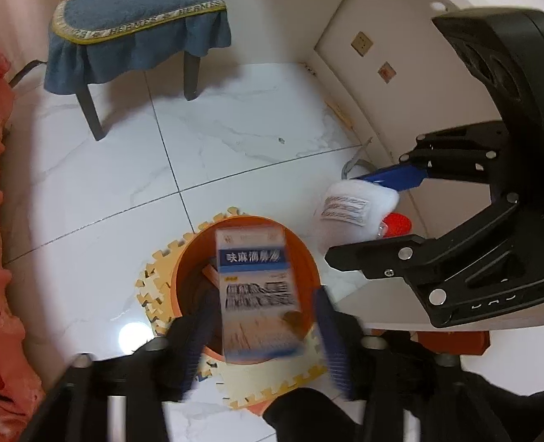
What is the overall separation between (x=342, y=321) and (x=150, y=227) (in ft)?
2.165

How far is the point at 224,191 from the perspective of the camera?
0.737m

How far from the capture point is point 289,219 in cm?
77.0

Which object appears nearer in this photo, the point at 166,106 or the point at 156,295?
the point at 156,295

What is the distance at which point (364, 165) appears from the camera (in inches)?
37.15

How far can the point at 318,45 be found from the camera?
959 millimetres

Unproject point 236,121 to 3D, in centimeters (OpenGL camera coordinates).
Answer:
(-12.2, 35.0, -83.5)

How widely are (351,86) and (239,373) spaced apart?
1.091 m

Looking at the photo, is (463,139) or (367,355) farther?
(463,139)

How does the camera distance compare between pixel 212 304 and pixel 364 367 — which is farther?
pixel 212 304

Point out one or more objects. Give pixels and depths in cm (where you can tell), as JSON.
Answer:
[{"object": "yellow foam mat", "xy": [156, 278], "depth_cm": 57.2}, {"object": "blue-and-white medicine box", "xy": [256, 295], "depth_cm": 10.2}, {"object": "blue cushion cover", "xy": [132, 21]}, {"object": "white cabinet", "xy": [368, 75], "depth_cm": 82.0}, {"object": "dark sleeve", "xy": [314, 426], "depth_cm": 36.2}, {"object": "orange bin", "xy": [190, 257]}]

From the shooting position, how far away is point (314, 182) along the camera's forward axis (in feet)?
2.771

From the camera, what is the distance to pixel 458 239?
0.080 metres

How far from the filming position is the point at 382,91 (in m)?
0.796

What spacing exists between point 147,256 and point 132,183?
0.741ft

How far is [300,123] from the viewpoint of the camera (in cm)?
91.9

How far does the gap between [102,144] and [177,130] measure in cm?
25.9

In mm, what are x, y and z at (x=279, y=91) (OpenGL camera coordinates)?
(36, 530, -948)
